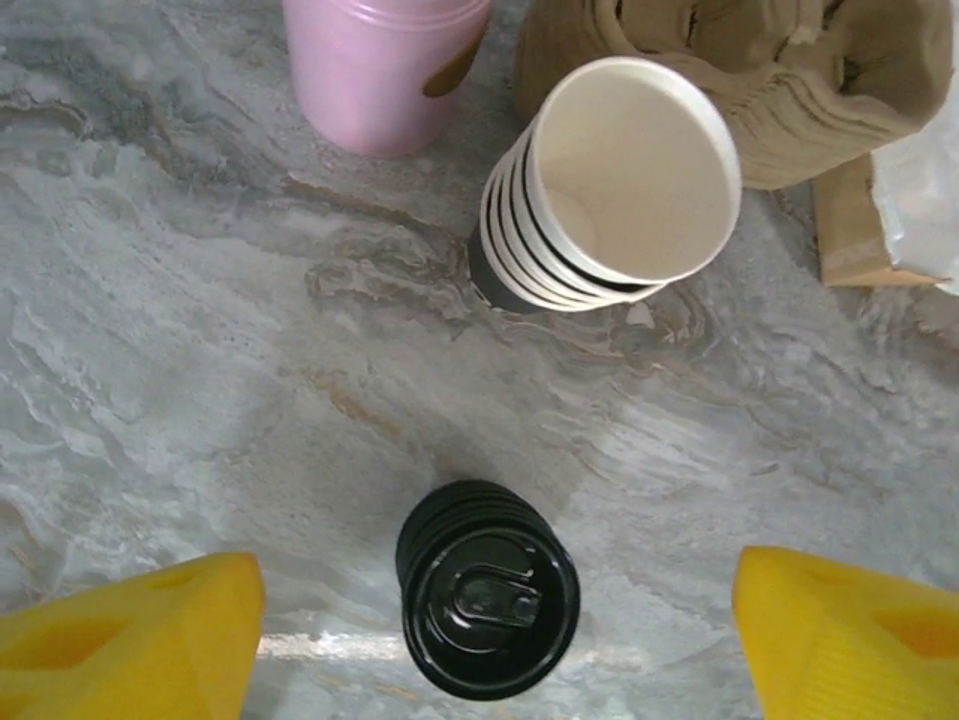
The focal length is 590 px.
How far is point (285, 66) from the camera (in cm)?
36.9
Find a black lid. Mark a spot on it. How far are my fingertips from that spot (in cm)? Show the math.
Where the fingertips would meet: pixel (495, 582), depth: about 9.3 cm
Black lid: pixel (490, 591), depth: about 30.6 cm
Ahead = object depth - fingertip depth = 30.6 - 9.3 = 21.3 cm
Right of the fingertips: about 0.1 cm
Down from the fingertips: about 8.5 cm
Total distance = sqrt(ahead^2 + right^2 + down^2) = sqrt(21.3^2 + 0.1^2 + 8.5^2) = 22.9 cm
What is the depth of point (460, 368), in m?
0.38
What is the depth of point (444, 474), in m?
0.37
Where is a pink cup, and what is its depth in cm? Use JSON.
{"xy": [381, 66], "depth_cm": 27.7}
